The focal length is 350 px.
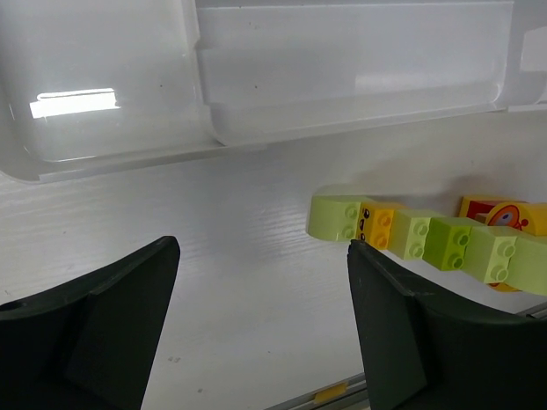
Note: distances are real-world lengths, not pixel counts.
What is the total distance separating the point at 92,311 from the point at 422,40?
0.278m

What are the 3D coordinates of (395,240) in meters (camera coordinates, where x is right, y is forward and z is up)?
(0.087, 0.247, -0.026)

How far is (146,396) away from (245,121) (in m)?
0.223

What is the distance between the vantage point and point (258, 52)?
22.0cm

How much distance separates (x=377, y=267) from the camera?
10.6 centimetres

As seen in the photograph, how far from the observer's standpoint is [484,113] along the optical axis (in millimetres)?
301

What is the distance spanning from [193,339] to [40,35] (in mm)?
219

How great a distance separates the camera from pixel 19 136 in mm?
186

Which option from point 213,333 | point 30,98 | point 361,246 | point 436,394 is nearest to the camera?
point 436,394

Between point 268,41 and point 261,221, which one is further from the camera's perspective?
point 261,221

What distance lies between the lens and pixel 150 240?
0.764 feet

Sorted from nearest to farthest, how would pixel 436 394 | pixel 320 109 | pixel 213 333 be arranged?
pixel 436 394 < pixel 320 109 < pixel 213 333

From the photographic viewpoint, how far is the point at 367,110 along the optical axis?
0.847 feet

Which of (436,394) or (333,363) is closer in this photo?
(436,394)

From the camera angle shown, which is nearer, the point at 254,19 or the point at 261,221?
the point at 254,19

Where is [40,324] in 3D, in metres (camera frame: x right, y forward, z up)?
(-0.044, 0.063, -0.022)

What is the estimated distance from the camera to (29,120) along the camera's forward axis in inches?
7.42

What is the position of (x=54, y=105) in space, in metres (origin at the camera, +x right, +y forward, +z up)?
(-0.123, 0.191, 0.056)

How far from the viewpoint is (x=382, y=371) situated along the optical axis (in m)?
0.099

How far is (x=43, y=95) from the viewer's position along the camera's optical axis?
0.617 ft

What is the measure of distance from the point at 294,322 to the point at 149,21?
24.4cm

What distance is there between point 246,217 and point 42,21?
0.536 ft

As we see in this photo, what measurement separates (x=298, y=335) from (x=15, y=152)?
24.4 cm
